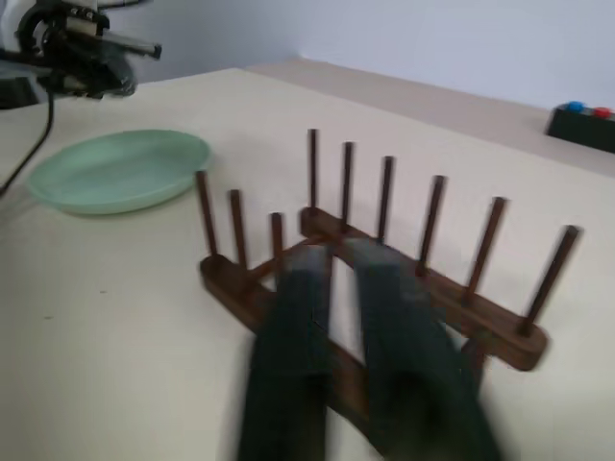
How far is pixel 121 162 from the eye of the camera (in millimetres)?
461

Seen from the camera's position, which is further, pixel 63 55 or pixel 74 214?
pixel 74 214

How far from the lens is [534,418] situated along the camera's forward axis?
0.203m

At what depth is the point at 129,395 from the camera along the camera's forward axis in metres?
0.222

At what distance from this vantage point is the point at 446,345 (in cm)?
6.5

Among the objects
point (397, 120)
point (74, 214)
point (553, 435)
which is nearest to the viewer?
point (553, 435)

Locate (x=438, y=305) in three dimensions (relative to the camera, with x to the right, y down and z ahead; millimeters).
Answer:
(89, 48, 249)

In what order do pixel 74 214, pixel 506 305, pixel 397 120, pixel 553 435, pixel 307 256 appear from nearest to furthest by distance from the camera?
pixel 307 256
pixel 553 435
pixel 506 305
pixel 74 214
pixel 397 120

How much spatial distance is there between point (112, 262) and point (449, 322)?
0.868 ft

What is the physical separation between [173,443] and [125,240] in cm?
19.6

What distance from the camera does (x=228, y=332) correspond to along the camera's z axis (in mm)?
256

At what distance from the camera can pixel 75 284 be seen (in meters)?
0.294

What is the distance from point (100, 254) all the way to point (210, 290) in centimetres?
11.7

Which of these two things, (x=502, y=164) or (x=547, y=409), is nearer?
(x=547, y=409)

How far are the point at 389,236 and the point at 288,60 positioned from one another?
33.92 inches

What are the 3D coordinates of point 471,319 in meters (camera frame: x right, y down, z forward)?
(0.105, 0.054, 0.236)

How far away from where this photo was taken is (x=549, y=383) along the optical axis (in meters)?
0.220

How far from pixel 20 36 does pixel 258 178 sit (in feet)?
0.782

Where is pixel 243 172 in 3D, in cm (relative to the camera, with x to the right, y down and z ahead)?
(-7.0, -7.1, 44.5)

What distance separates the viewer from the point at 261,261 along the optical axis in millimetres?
315

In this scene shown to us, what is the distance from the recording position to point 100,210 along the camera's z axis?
360 mm

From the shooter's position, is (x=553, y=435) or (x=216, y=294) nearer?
(x=553, y=435)

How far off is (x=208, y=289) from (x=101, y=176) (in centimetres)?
24.6
